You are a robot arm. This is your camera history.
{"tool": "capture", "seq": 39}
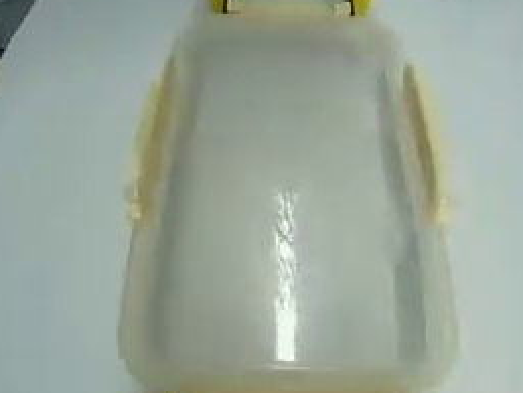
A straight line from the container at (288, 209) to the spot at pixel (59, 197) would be 116 mm long.
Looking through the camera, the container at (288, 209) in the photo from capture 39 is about 160 mm away.
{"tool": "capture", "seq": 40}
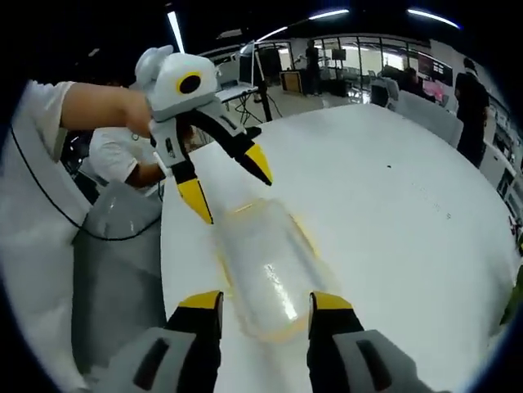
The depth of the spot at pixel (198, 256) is 299 mm.
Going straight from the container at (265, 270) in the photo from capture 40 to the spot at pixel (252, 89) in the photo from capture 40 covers 745 mm.
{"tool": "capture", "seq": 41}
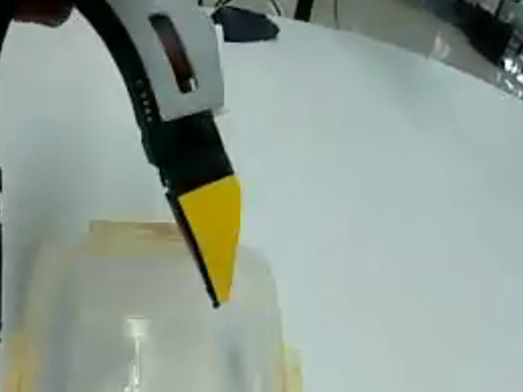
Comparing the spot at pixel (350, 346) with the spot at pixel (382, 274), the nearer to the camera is the spot at pixel (350, 346).
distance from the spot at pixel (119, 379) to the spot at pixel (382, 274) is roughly 206 mm
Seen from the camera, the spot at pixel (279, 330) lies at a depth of 255 mm.
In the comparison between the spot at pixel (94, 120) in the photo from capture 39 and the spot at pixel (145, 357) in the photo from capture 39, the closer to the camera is the spot at pixel (145, 357) in the photo from capture 39.
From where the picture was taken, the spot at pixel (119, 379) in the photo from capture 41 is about 205 mm away.
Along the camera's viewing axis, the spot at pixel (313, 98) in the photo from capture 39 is 179 mm out.
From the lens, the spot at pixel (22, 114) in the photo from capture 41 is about 346 mm away.
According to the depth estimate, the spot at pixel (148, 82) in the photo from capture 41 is 123 mm from the camera.
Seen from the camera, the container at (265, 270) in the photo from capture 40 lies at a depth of 257 mm.
